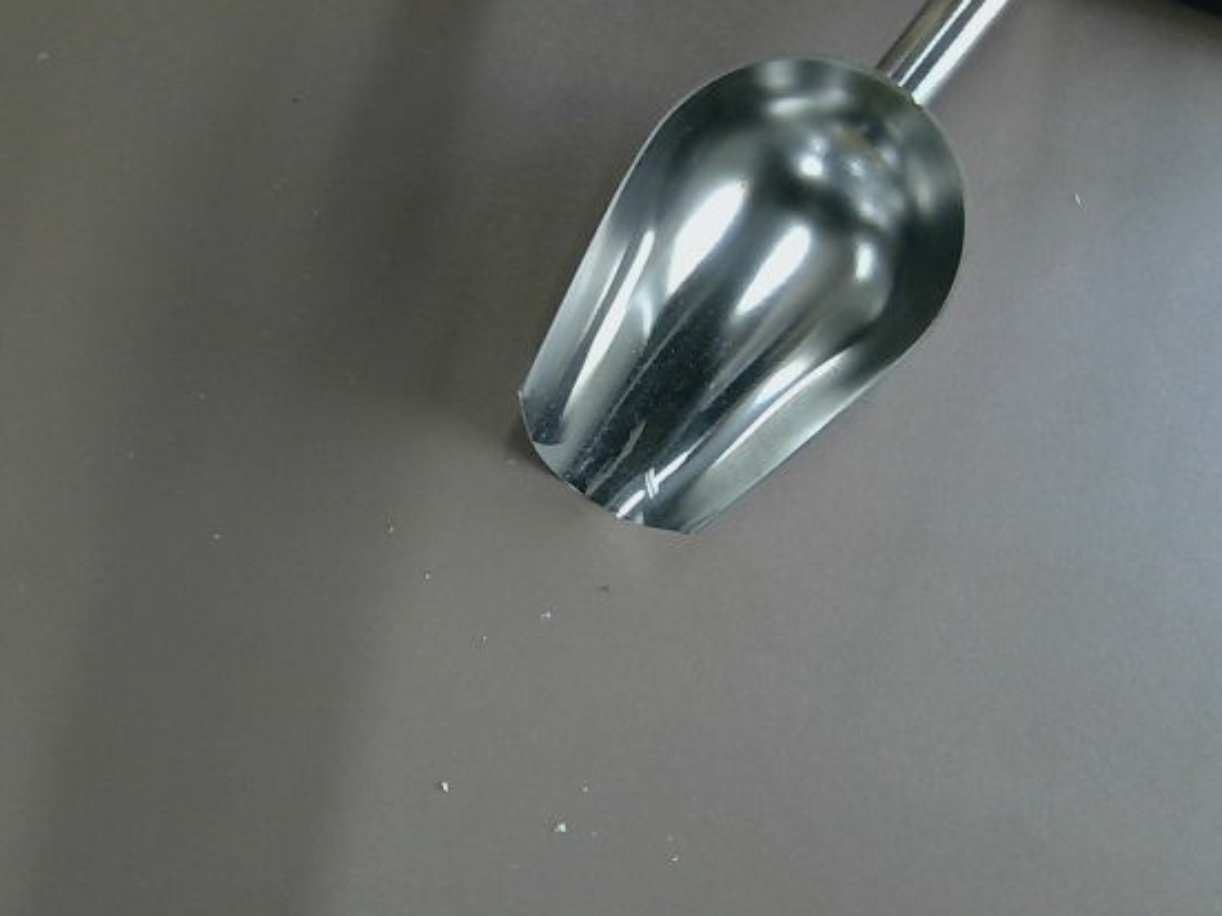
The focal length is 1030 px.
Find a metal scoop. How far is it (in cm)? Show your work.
Location: (768, 262)
Edges: (675, 107), (956, 259)
Apparent size = sqrt((956 - 675)**2 + (259 - 107)**2) = 319 px
True size ~ 9.0 cm
Depth = focal length * true size / apparent size = 1030 * 9.0 / 319 = 29.1 cm
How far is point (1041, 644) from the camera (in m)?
0.34
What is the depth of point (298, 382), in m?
0.32
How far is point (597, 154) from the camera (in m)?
0.33
